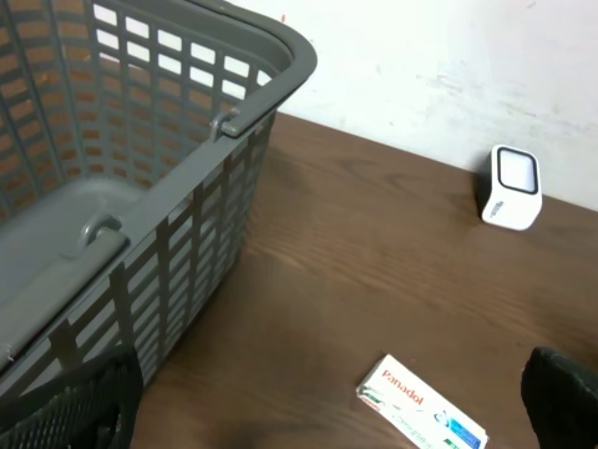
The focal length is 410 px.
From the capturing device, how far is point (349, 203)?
0.622 m

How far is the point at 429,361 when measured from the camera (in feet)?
1.501

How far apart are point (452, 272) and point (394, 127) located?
306mm

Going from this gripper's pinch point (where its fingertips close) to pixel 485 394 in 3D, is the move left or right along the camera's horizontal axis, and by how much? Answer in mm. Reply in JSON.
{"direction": "right", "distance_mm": 204}

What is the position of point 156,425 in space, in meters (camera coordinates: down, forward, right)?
(0.181, 0.372, -0.127)

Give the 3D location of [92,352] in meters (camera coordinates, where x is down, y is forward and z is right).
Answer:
(0.069, 0.225, -0.110)

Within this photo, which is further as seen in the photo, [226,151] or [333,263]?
[333,263]

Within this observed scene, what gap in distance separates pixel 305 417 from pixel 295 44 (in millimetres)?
341

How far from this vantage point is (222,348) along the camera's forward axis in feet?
1.412

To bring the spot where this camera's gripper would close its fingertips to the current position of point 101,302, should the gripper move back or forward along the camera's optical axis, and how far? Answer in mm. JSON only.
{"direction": "forward", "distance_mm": 109}

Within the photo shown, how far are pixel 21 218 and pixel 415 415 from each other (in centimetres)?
46.5

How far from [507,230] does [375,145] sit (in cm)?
27.5

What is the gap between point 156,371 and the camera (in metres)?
0.400

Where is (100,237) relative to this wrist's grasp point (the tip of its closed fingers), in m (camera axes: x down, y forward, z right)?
(-0.028, 0.072, -0.085)

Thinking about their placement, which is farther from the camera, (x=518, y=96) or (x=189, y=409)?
(x=518, y=96)

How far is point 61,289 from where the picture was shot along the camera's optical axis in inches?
5.82

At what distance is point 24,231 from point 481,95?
2.201ft

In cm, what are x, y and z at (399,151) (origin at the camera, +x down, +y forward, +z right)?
(-13.7, 74.6, 18.9)

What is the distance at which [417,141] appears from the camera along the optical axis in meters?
0.737

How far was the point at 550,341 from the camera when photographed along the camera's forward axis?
50.2 cm

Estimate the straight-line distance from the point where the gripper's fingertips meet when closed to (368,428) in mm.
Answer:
350

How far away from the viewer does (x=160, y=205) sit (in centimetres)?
19.3

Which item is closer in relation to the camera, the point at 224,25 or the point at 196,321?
the point at 224,25

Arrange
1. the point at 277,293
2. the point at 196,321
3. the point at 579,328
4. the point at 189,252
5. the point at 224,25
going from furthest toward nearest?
the point at 579,328
the point at 277,293
the point at 196,321
the point at 224,25
the point at 189,252

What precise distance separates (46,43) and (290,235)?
336 mm

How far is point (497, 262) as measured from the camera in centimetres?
58.6

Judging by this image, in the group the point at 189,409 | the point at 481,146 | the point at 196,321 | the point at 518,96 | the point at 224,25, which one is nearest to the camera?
the point at 224,25
